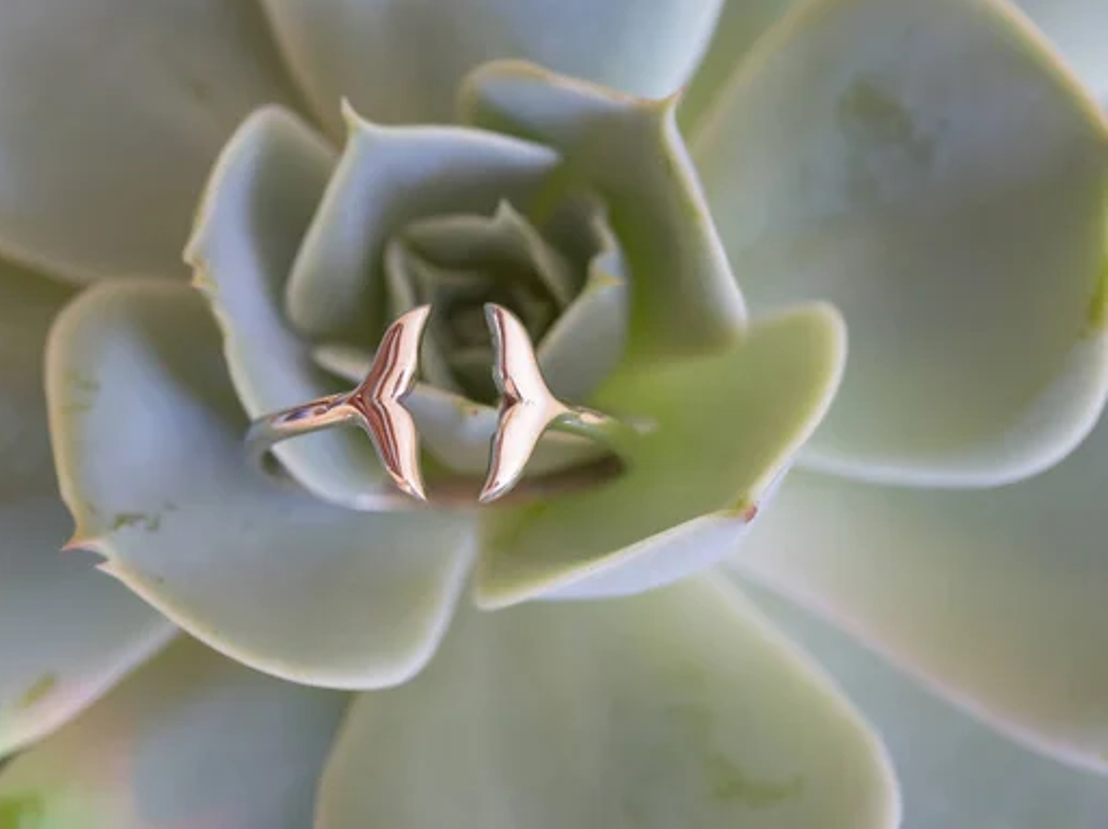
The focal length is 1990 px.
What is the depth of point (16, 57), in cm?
11.0
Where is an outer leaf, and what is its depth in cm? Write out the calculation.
Pixel: (230, 504)
Endpoints: (52, 340), (411, 672)
Apparent size = sqrt((411 - 52)^2 + (672 - 340)^2) = 489 px
Physical size: about 2.6 cm
Depth = focal length * physical size / apparent size = 1990 * 2.6 / 489 = 10.6 cm
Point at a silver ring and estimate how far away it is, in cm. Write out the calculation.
Pixel: (404, 439)
Endpoints: (258, 417), (642, 430)
Apparent size = sqrt((642 - 258)^2 + (430 - 417)^2) = 384 px
Physical size: about 1.9 cm
Depth = focal length * physical size / apparent size = 1990 * 1.9 / 384 = 9.8 cm
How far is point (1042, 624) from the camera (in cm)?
10.6
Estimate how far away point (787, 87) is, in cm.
10.8
